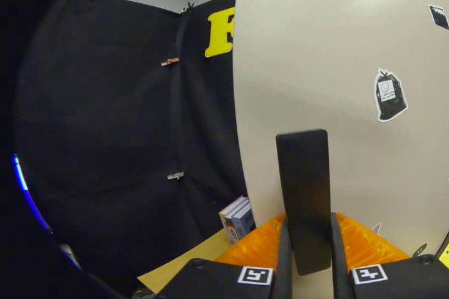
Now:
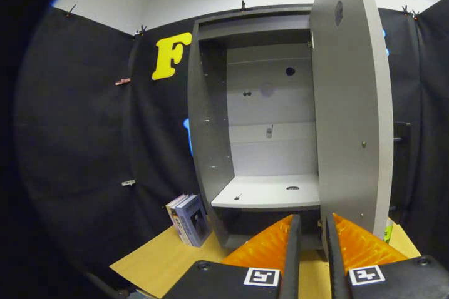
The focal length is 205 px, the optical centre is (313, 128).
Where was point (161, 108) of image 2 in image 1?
[215, 89]
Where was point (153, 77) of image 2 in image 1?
[205, 54]
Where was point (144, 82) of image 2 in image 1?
[194, 61]
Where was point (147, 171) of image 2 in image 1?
[198, 162]
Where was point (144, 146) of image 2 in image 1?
[197, 132]
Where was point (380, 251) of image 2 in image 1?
on the gripper
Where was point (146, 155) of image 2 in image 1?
[198, 141]
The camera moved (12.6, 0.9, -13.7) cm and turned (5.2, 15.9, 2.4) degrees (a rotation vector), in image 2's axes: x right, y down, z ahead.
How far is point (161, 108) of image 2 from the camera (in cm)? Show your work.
In image 1: (215, 89)
Lens distortion: too large to triangulate
Depth ~ 84.0 cm
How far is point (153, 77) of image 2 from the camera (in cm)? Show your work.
In image 1: (205, 54)
Lens distortion: too large to triangulate
Depth ~ 81.7 cm
